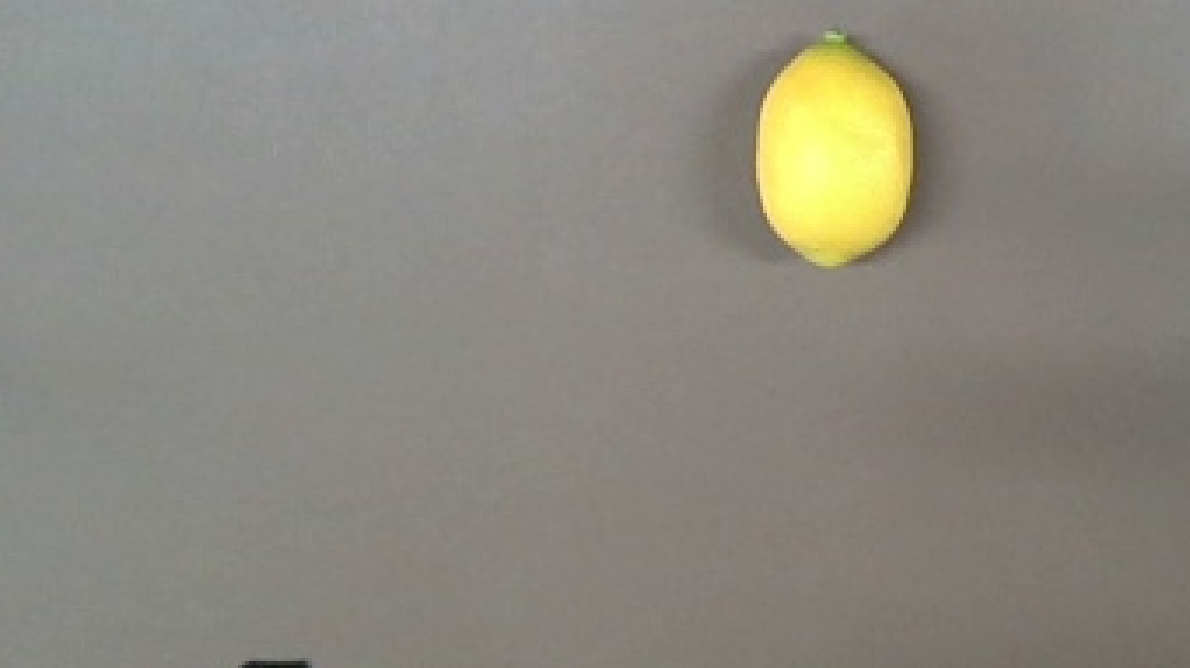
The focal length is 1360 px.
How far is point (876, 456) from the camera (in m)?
0.59
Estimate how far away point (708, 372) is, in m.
0.59
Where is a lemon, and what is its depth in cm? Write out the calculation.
Location: (834, 162)
Edge pixels: (834, 33), (834, 264)
Apparent size = 264 - 33 = 231 px
Actual size ≈ 9.2 cm
Distance from the camera = focal length * actual size / apparent size = 1360 * 9.2 / 231 = 54.2 cm
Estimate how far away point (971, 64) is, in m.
0.57
